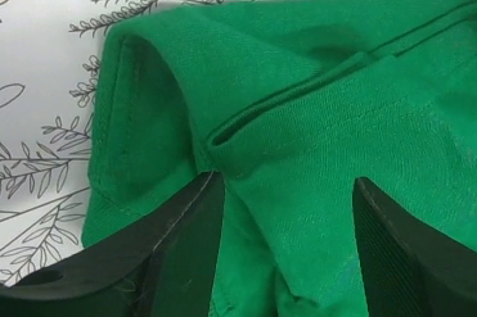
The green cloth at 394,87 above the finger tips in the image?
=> yes
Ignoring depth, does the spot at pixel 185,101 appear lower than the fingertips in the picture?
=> no
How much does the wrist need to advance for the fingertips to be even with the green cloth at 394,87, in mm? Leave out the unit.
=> 35
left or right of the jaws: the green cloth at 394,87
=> right
